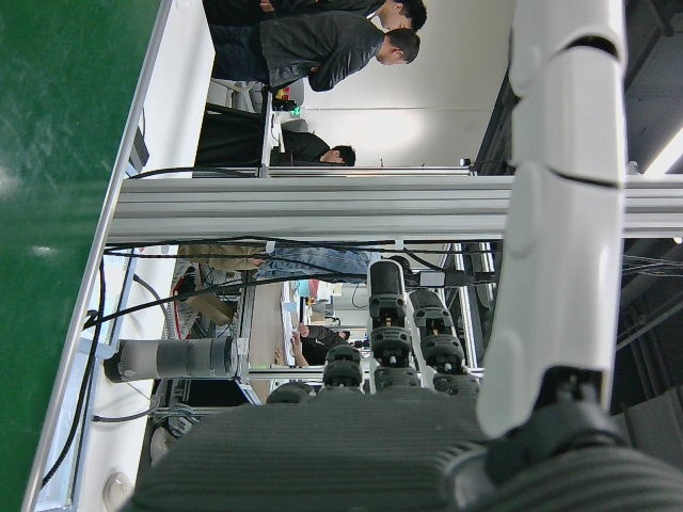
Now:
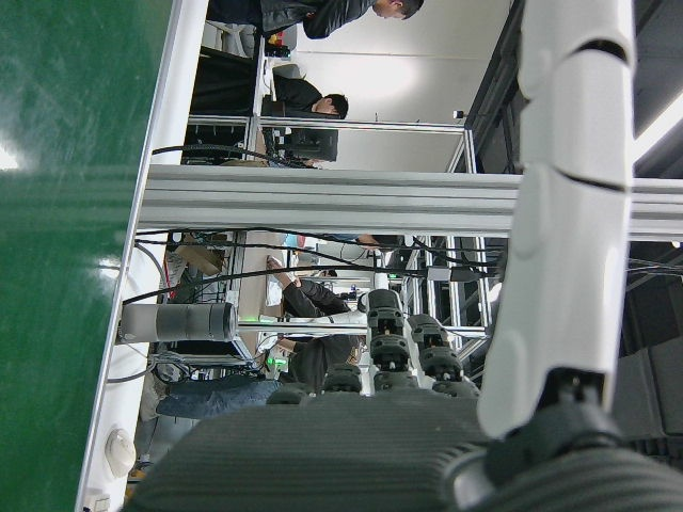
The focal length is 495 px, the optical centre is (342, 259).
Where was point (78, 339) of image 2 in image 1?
[37, 313]
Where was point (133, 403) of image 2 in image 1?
[134, 445]
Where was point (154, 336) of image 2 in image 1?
[154, 373]
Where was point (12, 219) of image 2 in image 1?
out of view
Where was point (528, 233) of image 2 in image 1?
on the gripper
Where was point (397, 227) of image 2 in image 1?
[389, 231]
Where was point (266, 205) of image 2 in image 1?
[255, 213]
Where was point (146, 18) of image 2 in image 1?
[127, 18]
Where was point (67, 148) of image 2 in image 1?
[31, 115]
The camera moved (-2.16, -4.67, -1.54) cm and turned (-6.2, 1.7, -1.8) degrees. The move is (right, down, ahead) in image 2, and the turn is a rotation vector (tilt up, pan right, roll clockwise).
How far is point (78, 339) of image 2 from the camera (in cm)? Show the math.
In image 1: (37, 313)
Lens distortion: small
With the camera's turn undone = (37, 313) rotated by (6.2, -1.7, 1.8) degrees = (17, 250)
Shift in y = 250 − 339 = -89 px
Pixels from centre = 250 − 259 = -9 px
Depth = (focal length × move down − pixels from centre × move ahead) ÷ shift = (495 × (-4.67) − (-9) × (-1.54)) ÷ (-89) = (-2311.65 − 13.86) ÷ (-89) = -2325.51 ÷ (-89) = 26.1 cm
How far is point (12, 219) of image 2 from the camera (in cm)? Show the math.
In image 1: out of view, so can't triangulate
Estimated depth ≈ 20.3 cm
